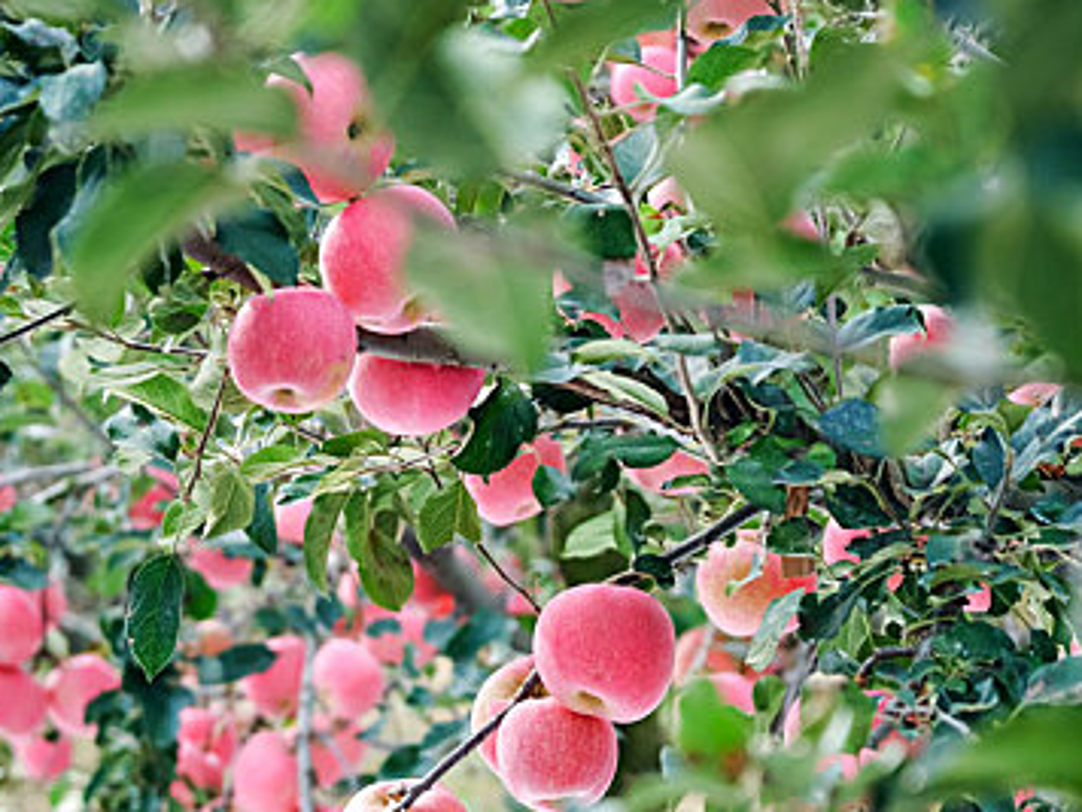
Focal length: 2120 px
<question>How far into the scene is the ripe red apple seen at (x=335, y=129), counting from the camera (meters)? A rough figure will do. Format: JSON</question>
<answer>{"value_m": 1.12}</answer>
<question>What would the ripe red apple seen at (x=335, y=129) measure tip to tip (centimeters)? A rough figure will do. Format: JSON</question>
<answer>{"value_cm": 8}</answer>
